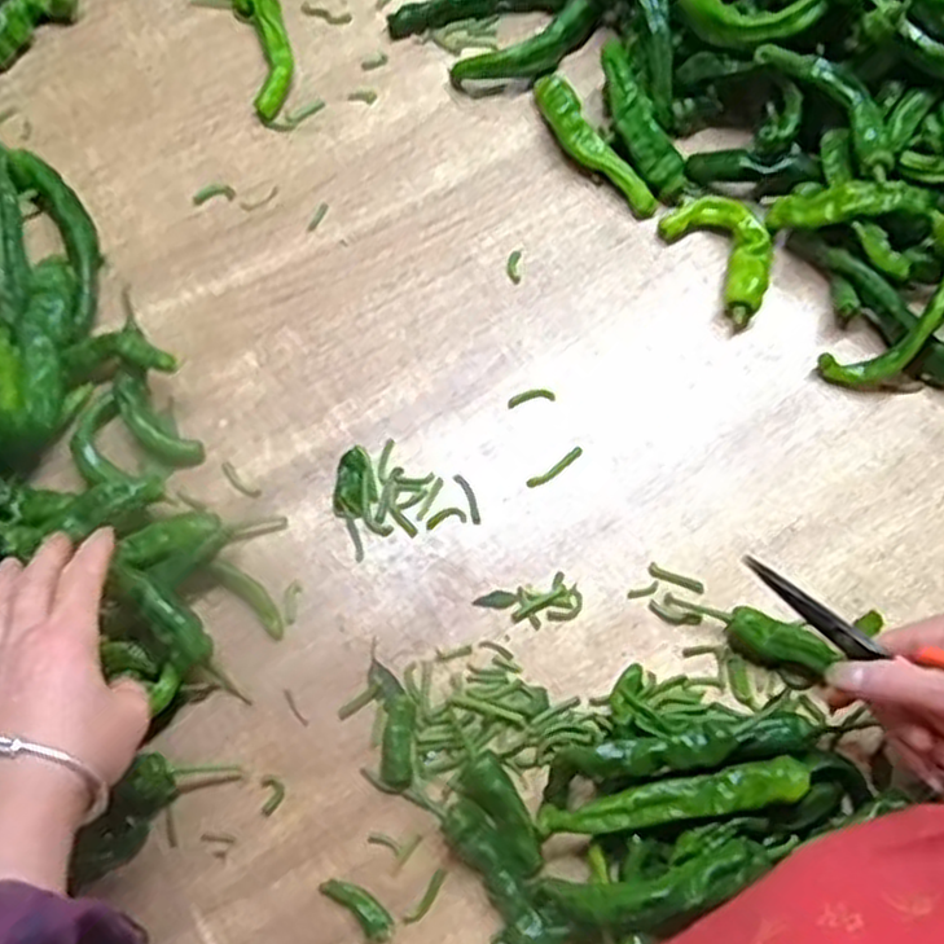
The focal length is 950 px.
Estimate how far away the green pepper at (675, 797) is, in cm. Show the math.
Opposite edges: (541, 829), (811, 776)
Real size ≈ 14.7 cm
Apparent size = sqrt((811 - 541)^2 + (829 - 776)^2) = 275 px
Depth = focal length * real size / apparent size = 950 * 14.7 / 275 = 50.8 cm
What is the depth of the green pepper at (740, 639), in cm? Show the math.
Opposite edges: (654, 604), (835, 662)
Real size ≈ 11.2 cm
Apparent size = sqrt((835 - 654)^2 + (662 - 604)^2) = 190 px
Depth = focal length * real size / apparent size = 950 * 11.2 / 190 = 56.0 cm
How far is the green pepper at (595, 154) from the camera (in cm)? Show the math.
Opposite edges: (537, 80), (643, 220)
Real size ≈ 11.5 cm
Apparent size = sqrt((643 - 537)^2 + (220 - 80)^2) = 176 px
Depth = focal length * real size / apparent size = 950 * 11.5 / 176 = 62.1 cm
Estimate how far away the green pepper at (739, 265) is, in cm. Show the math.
Opposite edges: (672, 209), (756, 314)
Real size ≈ 8.6 cm
Apparent size = sqrt((756 - 672)^2 + (314 - 209)^2) = 134 px
Depth = focal length * real size / apparent size = 950 * 8.6 / 134 = 61.0 cm
